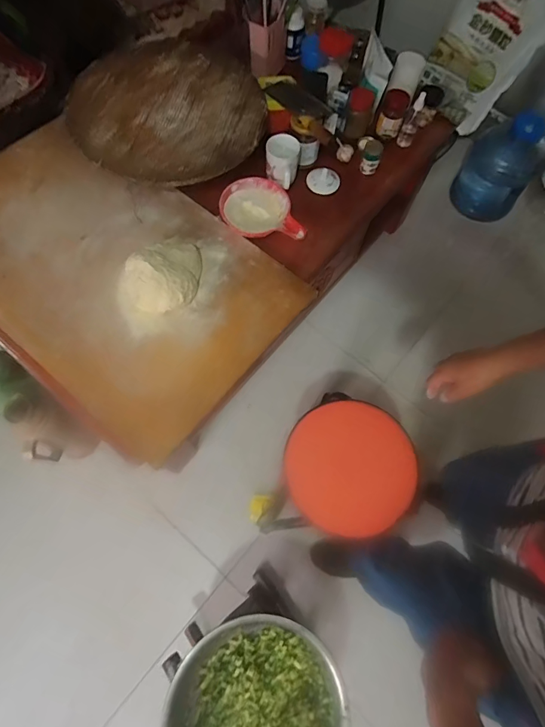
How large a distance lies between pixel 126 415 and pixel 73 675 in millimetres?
916

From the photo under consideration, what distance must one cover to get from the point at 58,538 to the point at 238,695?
0.882m

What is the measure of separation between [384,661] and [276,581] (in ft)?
1.126

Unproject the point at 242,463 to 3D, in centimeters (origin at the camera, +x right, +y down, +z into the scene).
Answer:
(-10.0, 32.9, 129.4)

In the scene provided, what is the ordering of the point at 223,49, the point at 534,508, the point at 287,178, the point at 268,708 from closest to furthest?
the point at 534,508
the point at 268,708
the point at 287,178
the point at 223,49

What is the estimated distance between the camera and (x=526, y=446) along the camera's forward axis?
2.197 ft

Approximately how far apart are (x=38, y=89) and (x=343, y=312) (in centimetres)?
121.1

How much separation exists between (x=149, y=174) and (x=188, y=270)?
235 mm

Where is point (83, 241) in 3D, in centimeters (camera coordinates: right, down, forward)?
(-42.8, -27.5, 88.7)

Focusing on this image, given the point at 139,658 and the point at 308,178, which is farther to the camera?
the point at 139,658

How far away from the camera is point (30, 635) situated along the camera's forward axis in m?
1.156

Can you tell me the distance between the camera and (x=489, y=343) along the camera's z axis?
148.6 centimetres

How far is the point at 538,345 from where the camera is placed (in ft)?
1.562

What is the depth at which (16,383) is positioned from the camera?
1009 mm

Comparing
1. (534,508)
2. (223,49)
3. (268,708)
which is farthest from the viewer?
(223,49)

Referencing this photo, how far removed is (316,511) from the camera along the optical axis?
2.624 ft

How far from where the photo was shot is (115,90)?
0.903m

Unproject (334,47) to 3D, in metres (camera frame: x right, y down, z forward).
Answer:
(0.171, -0.866, 1.074)

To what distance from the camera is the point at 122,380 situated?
0.778 meters

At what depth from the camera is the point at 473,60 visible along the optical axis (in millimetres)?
1471

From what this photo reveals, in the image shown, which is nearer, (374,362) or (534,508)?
(534,508)

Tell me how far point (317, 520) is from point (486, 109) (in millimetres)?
1686

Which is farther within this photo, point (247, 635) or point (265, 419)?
point (265, 419)
